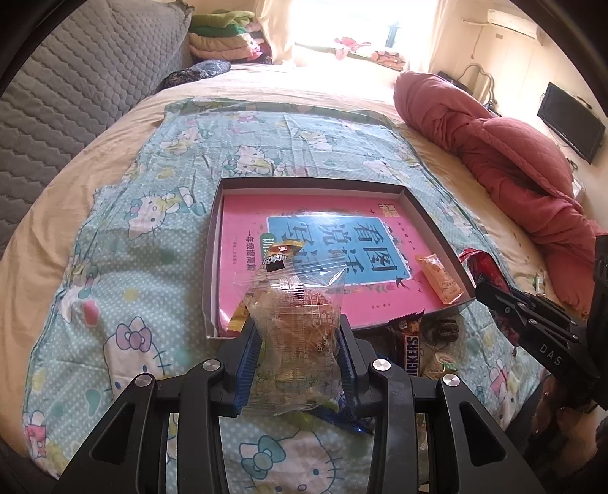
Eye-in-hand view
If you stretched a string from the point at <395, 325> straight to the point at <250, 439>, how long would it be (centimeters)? It's about 15.6 cm.
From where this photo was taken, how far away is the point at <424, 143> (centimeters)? The depth is 63.9 cm.
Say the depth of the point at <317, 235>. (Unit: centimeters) I'd estimate 29.0 cm.
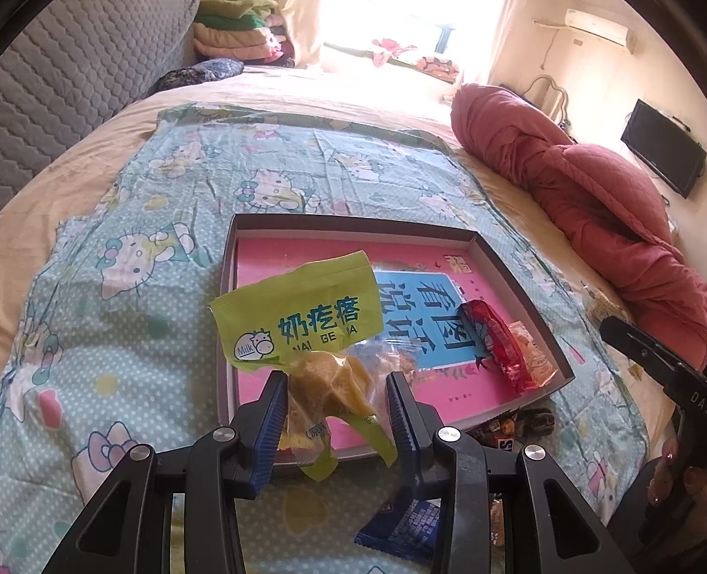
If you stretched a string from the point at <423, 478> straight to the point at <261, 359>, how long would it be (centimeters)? It's about 8.2 cm.
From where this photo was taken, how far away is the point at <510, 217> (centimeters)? The depth is 53.4 cm.
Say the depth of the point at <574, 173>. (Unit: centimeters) I'd estimate 54.5 cm.
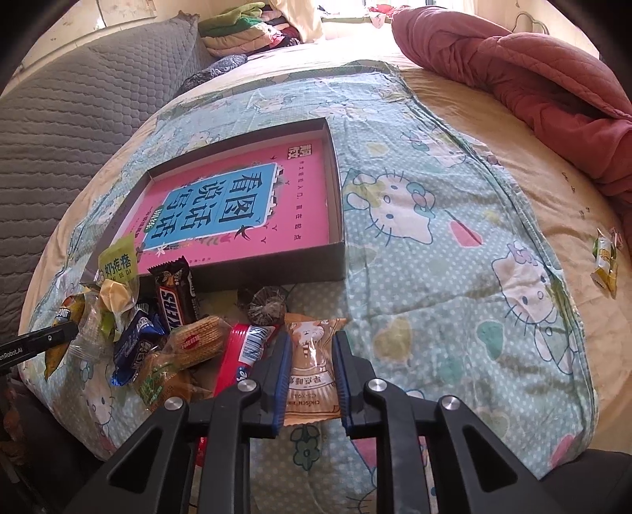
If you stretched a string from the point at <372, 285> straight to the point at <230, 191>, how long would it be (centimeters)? It's about 19.3 cm.
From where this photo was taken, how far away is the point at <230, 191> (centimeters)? The depth is 25.5 cm.
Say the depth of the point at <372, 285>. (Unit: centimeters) I'd estimate 16.5 cm.
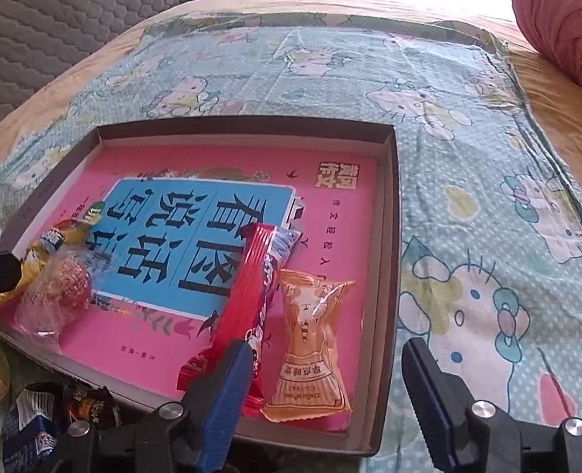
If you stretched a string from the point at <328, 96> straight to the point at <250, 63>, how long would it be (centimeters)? It's about 15.4 cm.
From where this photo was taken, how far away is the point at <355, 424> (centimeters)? The depth is 11.6 cm.
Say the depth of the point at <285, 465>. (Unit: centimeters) I'd estimate 12.6 cm.
